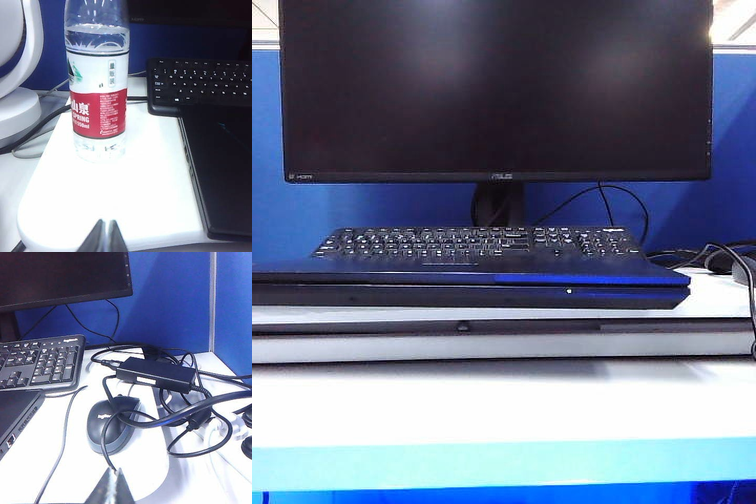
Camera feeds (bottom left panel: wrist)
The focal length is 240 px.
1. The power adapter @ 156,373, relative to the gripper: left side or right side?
Right!
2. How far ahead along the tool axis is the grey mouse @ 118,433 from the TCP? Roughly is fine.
The grey mouse @ 118,433: 13 cm.
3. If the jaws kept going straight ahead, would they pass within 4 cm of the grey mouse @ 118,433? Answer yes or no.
no
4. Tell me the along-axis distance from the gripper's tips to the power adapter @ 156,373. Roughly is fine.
Approx. 28 cm.
